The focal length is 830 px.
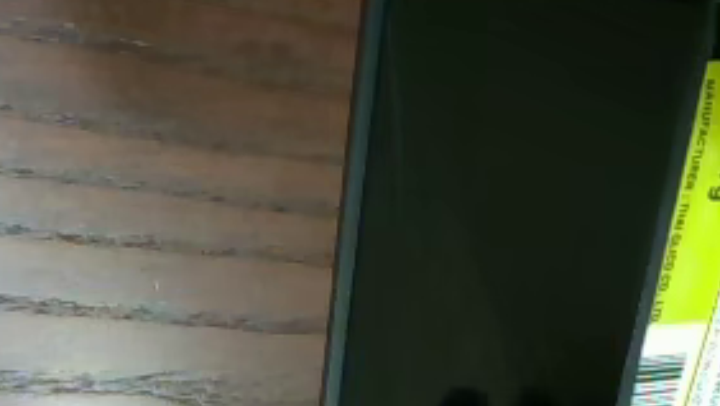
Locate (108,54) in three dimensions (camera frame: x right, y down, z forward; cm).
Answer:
(-3.8, -2.3, 13.5)

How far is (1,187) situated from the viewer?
13.9cm

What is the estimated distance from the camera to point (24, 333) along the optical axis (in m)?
0.149

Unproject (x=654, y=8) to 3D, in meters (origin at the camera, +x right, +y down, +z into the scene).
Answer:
(0.029, -0.019, 0.077)

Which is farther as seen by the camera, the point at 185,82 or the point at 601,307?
the point at 185,82

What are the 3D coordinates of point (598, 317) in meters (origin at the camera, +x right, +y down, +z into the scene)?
(0.026, 0.013, 0.089)

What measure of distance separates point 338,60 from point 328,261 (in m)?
0.039

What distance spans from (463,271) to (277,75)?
0.164ft

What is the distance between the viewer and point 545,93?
9.6 centimetres

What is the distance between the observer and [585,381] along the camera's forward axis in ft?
0.300

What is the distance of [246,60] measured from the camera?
141mm

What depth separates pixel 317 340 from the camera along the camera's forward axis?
0.168 metres

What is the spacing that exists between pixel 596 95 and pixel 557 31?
0.40 inches

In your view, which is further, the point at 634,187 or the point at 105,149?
the point at 105,149

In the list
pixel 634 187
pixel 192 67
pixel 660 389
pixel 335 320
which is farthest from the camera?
pixel 335 320

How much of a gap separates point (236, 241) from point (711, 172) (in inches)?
3.36

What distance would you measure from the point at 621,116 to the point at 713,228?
0.034 meters

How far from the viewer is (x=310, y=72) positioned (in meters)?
0.145

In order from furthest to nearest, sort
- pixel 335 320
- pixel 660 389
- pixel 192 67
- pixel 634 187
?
pixel 335 320, pixel 192 67, pixel 660 389, pixel 634 187

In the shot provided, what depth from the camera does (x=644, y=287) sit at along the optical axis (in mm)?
82

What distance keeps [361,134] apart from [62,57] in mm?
49

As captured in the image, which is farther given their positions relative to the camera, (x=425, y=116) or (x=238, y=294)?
(x=238, y=294)

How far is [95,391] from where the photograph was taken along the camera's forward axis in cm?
15.8
